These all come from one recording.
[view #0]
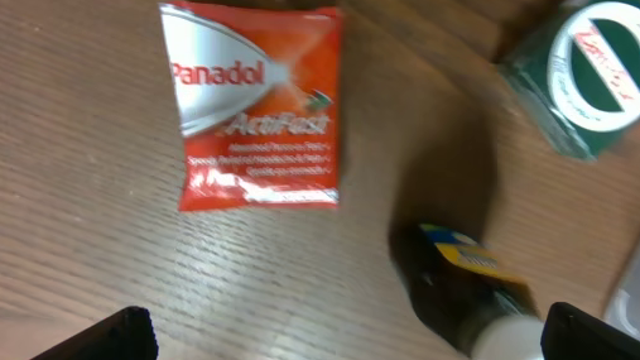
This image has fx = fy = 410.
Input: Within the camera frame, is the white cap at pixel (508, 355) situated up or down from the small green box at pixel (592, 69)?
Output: down
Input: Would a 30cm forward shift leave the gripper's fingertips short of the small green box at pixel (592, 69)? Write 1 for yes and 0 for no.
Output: 0
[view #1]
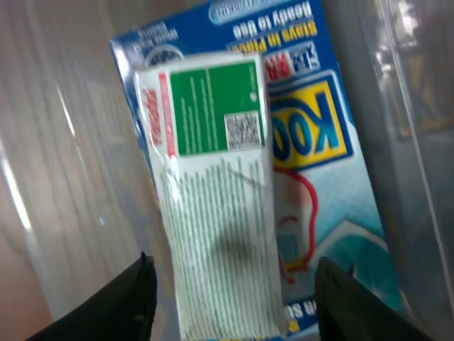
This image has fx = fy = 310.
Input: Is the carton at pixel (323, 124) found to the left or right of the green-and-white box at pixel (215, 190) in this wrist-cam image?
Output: right
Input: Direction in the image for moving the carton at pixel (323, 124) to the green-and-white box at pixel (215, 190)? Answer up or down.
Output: down
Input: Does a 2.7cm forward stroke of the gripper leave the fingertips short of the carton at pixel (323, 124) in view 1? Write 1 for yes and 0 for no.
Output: 1
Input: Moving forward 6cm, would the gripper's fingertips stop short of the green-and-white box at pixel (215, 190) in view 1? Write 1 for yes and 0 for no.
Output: 0
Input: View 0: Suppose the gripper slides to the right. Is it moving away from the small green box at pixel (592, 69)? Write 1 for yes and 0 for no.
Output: 0
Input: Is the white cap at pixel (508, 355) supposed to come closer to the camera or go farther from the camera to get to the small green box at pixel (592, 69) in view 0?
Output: farther
